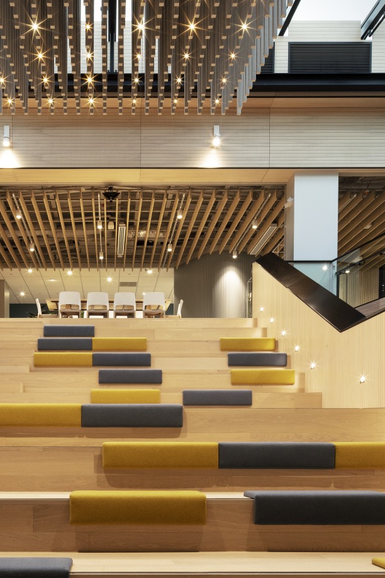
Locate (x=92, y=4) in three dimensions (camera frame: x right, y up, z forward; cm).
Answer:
(-75, 214, 526)

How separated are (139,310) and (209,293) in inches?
175

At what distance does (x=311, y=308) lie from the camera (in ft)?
20.8

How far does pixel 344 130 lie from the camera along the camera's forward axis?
10649 mm

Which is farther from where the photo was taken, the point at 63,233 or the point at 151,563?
the point at 63,233

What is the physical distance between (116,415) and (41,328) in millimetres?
3408

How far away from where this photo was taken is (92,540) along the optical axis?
319 centimetres

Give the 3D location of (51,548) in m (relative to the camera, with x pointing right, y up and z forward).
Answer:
(-0.61, -1.10, 3.18)

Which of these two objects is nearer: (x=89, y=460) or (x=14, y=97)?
(x=89, y=460)

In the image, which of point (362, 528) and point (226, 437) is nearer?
point (362, 528)

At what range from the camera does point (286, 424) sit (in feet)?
14.7

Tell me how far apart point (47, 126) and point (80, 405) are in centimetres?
678

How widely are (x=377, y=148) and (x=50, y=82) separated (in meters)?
5.80

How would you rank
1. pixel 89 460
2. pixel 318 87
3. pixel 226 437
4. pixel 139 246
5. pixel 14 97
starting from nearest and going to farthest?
pixel 89 460, pixel 226 437, pixel 14 97, pixel 318 87, pixel 139 246

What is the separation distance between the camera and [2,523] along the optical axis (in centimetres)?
318

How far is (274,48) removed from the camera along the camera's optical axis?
33.6 ft

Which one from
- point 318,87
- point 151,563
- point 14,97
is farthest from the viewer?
point 318,87

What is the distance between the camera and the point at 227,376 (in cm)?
565

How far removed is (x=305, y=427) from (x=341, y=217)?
9.65m

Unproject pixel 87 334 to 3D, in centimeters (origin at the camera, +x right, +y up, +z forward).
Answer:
(-109, -46, 745)

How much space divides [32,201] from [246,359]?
7.31 metres

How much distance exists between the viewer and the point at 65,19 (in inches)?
211

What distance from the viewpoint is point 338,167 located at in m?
10.7
